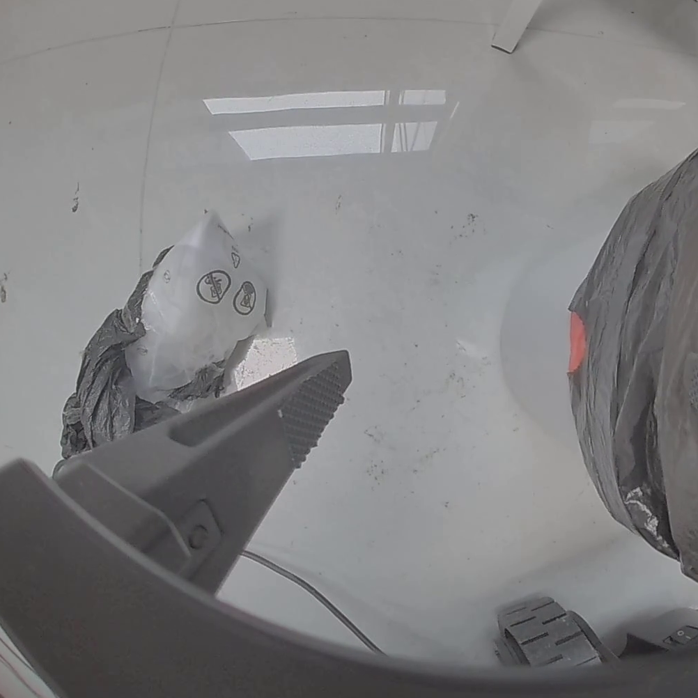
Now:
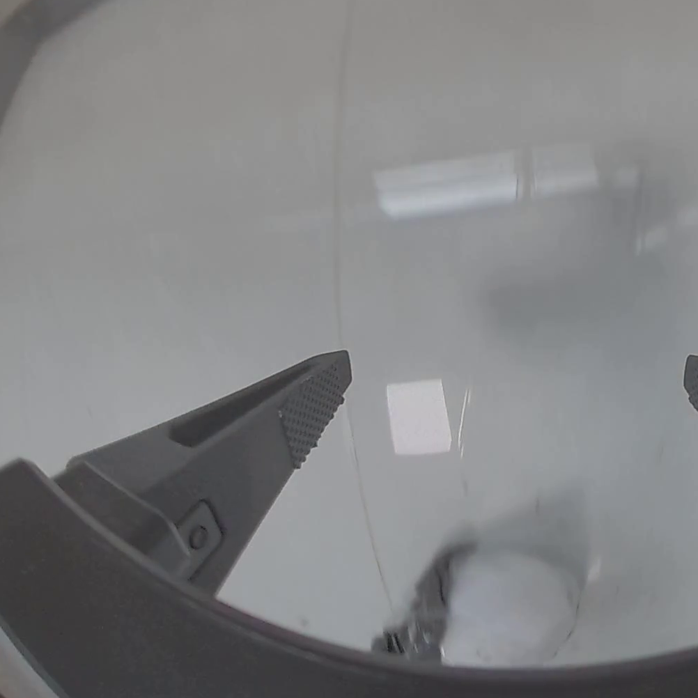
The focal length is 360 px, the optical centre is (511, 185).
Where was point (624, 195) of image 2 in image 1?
[352, 40]
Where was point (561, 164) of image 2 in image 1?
[315, 18]
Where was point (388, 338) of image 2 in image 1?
[179, 109]
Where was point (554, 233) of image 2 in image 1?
[298, 56]
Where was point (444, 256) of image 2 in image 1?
[226, 63]
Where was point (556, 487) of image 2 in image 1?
[264, 216]
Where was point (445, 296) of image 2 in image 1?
[220, 85]
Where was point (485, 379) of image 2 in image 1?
[232, 136]
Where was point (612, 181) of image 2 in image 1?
[346, 31]
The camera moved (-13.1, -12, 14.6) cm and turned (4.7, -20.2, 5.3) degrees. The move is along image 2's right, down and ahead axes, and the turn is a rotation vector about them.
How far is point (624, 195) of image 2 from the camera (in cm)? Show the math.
Same point in image 1: (352, 40)
Lens distortion: too large to triangulate
Depth ≈ 25.4 cm
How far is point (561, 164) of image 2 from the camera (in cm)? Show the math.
Same point in image 1: (315, 18)
Lens distortion: too large to triangulate
Depth ≈ 26.3 cm
